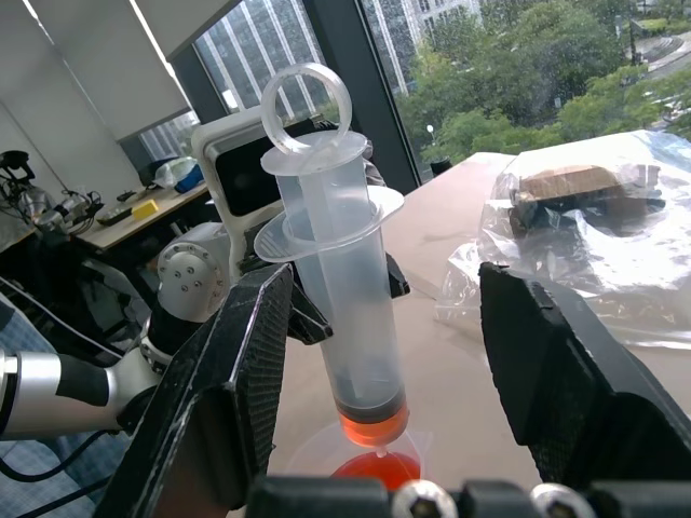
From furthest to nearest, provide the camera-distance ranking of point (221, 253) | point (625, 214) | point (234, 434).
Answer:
point (625, 214)
point (221, 253)
point (234, 434)

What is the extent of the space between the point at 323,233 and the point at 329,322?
4.1 cm

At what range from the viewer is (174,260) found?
0.32 meters

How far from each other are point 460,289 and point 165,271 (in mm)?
318

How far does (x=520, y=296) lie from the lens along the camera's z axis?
7.9 centimetres

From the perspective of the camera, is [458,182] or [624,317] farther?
[458,182]

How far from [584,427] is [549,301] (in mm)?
21

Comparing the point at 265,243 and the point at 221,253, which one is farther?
the point at 221,253

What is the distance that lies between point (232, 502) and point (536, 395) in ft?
0.17

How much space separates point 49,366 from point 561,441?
39.4 centimetres

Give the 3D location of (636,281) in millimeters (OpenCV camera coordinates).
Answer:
(267, 20, 375)

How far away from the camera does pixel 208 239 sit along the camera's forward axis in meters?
0.31

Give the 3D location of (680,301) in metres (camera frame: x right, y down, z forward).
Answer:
(0.283, 0.035, 0.346)

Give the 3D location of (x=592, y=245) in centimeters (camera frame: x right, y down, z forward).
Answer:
(25.1, -1.3, 41.5)

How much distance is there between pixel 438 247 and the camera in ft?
1.94

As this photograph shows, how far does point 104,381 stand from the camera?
37.2 cm

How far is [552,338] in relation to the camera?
2.68 inches

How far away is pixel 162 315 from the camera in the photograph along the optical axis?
0.34 meters

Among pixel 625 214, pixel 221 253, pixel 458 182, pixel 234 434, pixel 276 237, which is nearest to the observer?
pixel 234 434

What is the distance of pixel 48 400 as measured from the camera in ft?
1.10

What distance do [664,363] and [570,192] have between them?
215mm

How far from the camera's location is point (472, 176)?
776 mm

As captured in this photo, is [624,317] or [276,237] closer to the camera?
[276,237]
